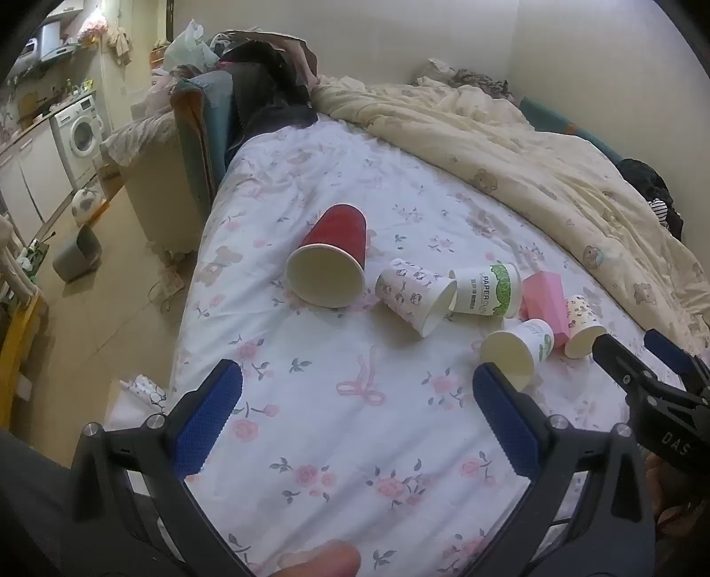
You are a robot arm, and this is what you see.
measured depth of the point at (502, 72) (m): 1.17
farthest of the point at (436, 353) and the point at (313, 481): point at (436, 353)
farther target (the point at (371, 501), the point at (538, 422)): point at (371, 501)
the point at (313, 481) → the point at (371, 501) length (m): 0.05
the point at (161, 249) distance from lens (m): 0.85
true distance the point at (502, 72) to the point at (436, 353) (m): 1.90
